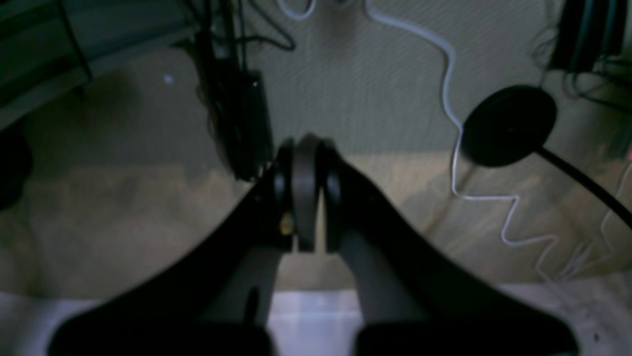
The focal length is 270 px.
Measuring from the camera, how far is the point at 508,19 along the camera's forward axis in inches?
21.18

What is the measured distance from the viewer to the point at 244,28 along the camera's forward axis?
1.700ft

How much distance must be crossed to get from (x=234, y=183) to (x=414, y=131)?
48.4cm

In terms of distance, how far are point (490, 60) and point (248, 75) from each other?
0.52 meters

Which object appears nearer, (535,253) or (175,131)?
(175,131)

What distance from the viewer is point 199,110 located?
61.0cm

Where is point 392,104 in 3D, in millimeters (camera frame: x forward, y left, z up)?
(627, -174, 171)

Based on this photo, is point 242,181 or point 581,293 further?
point 581,293

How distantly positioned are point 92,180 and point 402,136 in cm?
80.7

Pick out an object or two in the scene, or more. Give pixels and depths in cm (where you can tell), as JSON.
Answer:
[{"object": "white cable", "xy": [446, 99]}, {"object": "black disc", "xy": [508, 123], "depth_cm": 66.8}]

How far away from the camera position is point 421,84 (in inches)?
23.83

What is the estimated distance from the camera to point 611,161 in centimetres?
76.8

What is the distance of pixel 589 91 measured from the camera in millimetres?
644

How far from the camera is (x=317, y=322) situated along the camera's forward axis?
1049 millimetres

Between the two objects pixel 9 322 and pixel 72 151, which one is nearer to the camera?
pixel 72 151

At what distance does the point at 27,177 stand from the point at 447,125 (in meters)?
1.07

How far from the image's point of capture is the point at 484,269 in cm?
102.2

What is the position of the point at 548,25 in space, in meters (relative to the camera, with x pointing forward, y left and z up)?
(0.550, -0.477, 0.316)
